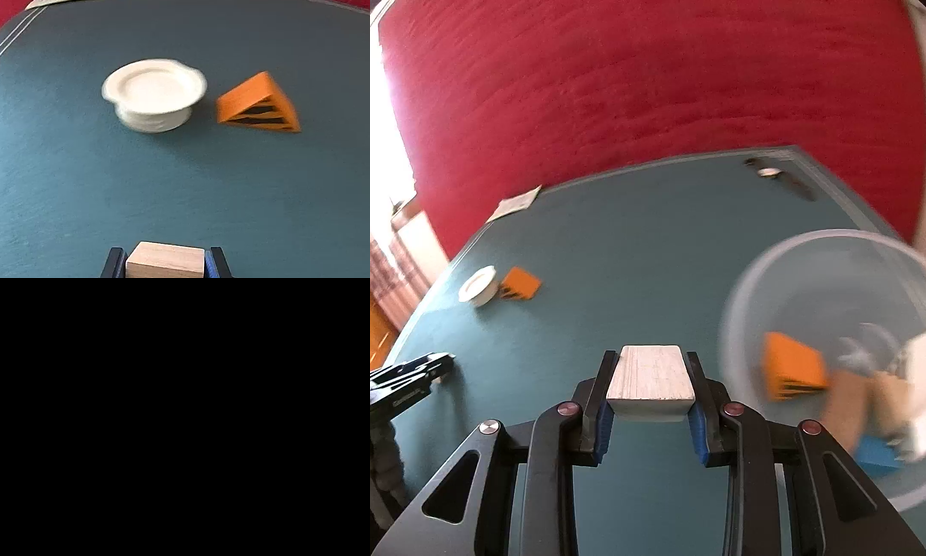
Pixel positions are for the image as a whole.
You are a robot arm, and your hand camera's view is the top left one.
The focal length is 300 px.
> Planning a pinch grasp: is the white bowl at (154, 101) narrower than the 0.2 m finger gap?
Yep.
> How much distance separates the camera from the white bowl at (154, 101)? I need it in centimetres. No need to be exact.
19 cm.
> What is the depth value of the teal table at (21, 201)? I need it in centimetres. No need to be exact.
16 cm.
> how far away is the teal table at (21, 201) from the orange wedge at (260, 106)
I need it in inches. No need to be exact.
6 in.
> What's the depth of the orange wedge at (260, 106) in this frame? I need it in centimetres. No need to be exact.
18 cm.
